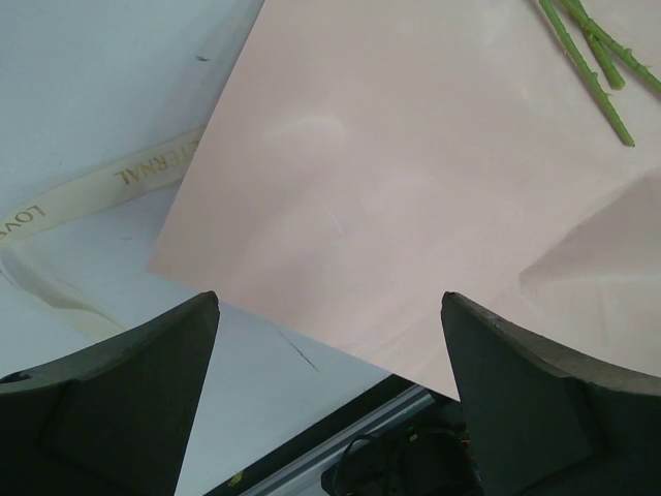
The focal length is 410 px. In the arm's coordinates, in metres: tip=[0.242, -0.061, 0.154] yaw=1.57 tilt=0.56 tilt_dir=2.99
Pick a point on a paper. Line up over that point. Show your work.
Paper: pixel (400, 154)
Spot straight below the gripper: (312, 218)
Error right in the picture ≈ 0.056 m
Error up in the picture ≈ 0.040 m
Picture right, in the arm's axes = (cos(yaw), sin(yaw)) = (cos(1.57), sin(1.57)) = (0.001, 1.000)
Picture up, in the arm's axes = (-sin(yaw), cos(yaw)) = (-1.000, 0.001)
Move = error right · picture right + error up · picture up = 0.056 · (0.001, 1.000) + 0.040 · (-1.000, 0.001) = (-0.040, 0.056) m
Target = tip + move = (0.242, -0.061) + (-0.040, 0.056) = (0.202, -0.005) m
Length of the move = √((-0.040)² + 0.056²) = 0.069 m
Lined up before the move (within 0.02 m)? 0.069 ≥ 0.02, so no
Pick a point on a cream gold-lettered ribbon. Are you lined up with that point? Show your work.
Cream gold-lettered ribbon: pixel (150, 169)
Spot straight below the gripper: (312, 218)
Error right in the picture ≈ -0.101 m
Error up in the picture ≈ 0.033 m
Picture right, in the arm's axes = (cos(yaw), sin(yaw)) = (cos(1.57), sin(1.57)) = (0.001, 1.000)
Picture up, in the arm's axes = (-sin(yaw), cos(yaw)) = (-1.000, 0.001)
Move = error right · picture right + error up · picture up = -0.101 · (0.001, 1.000) + 0.033 · (-1.000, 0.001) = (-0.033, -0.101) m
Target = tip + move = (0.242, -0.061) + (-0.033, -0.101) = (0.209, -0.162) m
Length of the move = √((-0.033)² + (-0.101)²) = 0.106 m
Lined up (within 0.02 m)? 0.106 ≥ 0.02, so no
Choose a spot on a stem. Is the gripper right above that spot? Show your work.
Stem: pixel (589, 25)
Spot straight below the gripper: (312, 218)
Error right in the picture ≈ 0.165 m
Error up in the picture ≈ 0.115 m
Picture right, in the arm's axes = (cos(yaw), sin(yaw)) = (cos(1.57), sin(1.57)) = (0.001, 1.000)
Picture up, in the arm's axes = (-sin(yaw), cos(yaw)) = (-1.000, 0.001)
Move = error right · picture right + error up · picture up = 0.165 · (0.001, 1.000) + 0.115 · (-1.000, 0.001) = (-0.115, 0.165) m
Target = tip + move = (0.242, -0.061) + (-0.115, 0.165) = (0.127, 0.104) m
Length of the move = √((-0.115)² + 0.165²) = 0.201 m
Lined up (within 0.02 m)? 0.201 ≥ 0.02, so no
